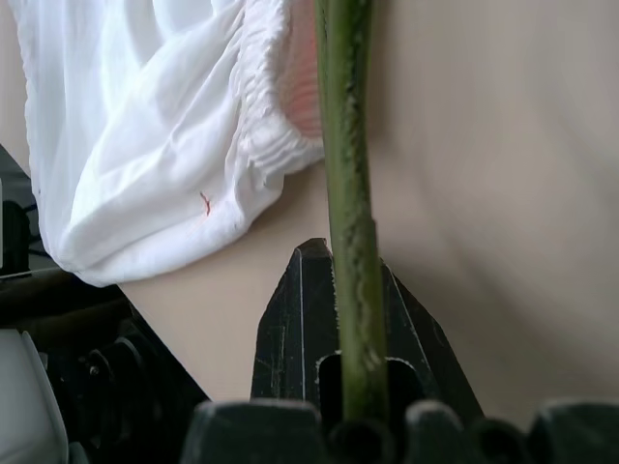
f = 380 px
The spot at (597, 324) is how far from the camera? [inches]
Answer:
3.3 inches
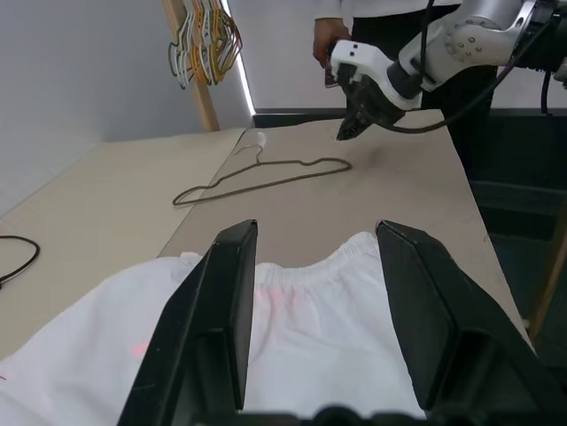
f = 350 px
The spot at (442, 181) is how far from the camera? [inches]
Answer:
18.5 inches
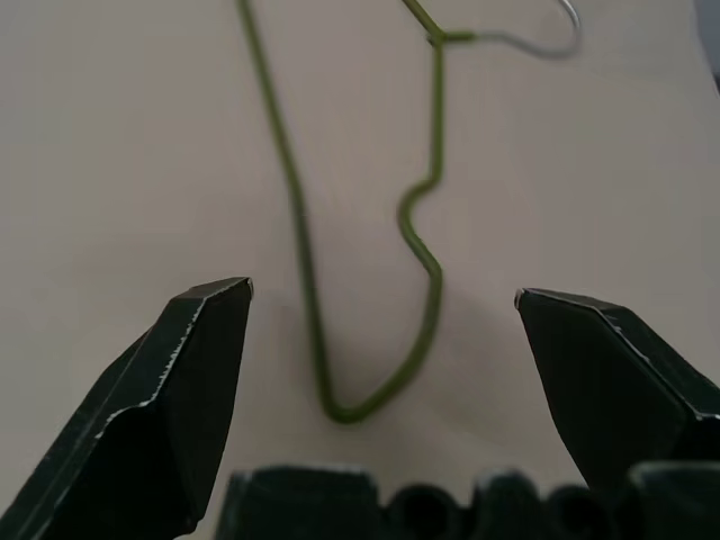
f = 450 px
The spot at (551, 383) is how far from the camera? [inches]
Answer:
3.4 inches
